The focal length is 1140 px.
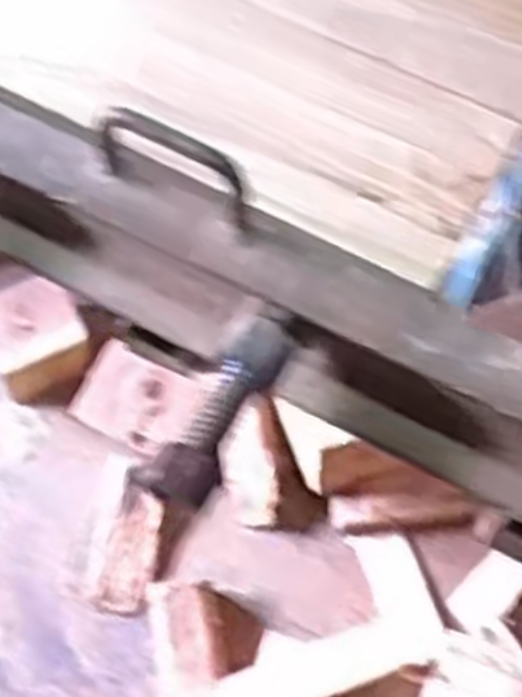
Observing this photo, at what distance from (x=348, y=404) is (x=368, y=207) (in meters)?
0.145

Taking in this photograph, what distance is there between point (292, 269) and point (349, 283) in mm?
39

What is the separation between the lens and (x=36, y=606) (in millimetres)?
1429

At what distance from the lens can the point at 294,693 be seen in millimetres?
1344

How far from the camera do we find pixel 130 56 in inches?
34.92

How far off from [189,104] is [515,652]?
744 millimetres

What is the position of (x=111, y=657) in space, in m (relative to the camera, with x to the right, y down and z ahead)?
(-0.177, 0.366, 1.406)

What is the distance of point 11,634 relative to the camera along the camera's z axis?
1414mm

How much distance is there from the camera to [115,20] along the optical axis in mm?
898

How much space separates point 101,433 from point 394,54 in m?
0.761

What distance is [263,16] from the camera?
0.925 m

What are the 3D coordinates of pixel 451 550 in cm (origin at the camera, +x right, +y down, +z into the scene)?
(24.0, 25.2, 144.7)

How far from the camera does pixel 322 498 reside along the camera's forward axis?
4.786 ft

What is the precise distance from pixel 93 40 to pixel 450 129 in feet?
0.959

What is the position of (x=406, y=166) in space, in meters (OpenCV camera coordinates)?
(0.111, -0.139, 0.852)

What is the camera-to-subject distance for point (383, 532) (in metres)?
1.441

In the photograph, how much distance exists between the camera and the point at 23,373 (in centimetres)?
147.6

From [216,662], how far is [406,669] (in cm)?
22.1
